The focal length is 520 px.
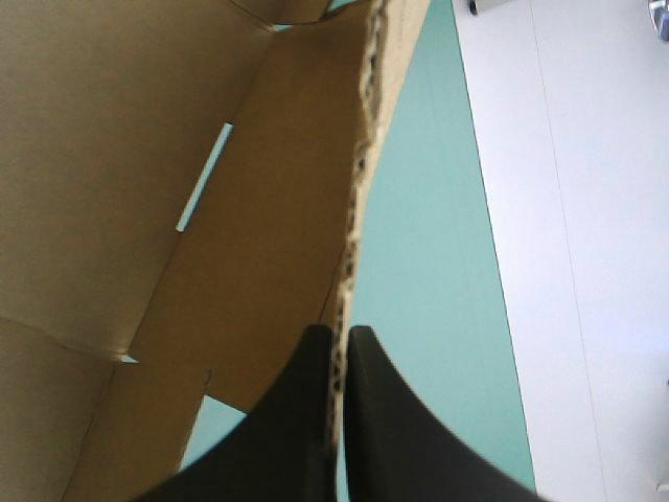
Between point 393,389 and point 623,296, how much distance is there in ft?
2.56

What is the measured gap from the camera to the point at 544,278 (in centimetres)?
60.5

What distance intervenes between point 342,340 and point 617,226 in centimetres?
74.3

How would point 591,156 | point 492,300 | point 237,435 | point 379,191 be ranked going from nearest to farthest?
point 237,435
point 379,191
point 492,300
point 591,156

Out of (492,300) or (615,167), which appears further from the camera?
(615,167)

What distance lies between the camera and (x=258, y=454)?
70 mm

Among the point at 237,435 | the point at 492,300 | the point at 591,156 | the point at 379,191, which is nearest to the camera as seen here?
the point at 237,435

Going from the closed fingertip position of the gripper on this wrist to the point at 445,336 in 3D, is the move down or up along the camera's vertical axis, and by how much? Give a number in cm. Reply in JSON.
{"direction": "down", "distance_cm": 7.2}

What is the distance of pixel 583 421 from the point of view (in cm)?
68.6

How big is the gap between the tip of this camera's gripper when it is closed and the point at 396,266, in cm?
32.6

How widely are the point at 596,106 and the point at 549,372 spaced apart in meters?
0.35

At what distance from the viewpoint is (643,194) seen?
788 mm

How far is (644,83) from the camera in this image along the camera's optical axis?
0.77 meters

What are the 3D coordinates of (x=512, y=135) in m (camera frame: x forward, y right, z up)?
(0.553, 0.191, 0.097)

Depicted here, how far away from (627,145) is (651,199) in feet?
0.40

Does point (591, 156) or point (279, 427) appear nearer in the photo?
point (279, 427)

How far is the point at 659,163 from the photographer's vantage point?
32.47 inches

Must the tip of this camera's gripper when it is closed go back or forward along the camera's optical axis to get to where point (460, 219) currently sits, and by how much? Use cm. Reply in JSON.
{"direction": "forward", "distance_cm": 37.9}

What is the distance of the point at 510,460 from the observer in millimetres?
578

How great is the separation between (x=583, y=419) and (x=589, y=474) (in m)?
0.08

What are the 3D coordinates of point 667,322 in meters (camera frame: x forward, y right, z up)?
(0.873, 0.559, -0.161)

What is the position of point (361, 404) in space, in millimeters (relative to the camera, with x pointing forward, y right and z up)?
(85, 5, -29)

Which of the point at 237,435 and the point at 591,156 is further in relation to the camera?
the point at 591,156

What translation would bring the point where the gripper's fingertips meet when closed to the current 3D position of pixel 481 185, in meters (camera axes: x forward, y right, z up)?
(0.400, 0.148, 0.074)

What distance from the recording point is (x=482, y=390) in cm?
53.4

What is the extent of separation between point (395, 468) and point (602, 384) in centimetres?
76.7

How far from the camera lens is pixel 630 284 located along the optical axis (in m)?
0.77
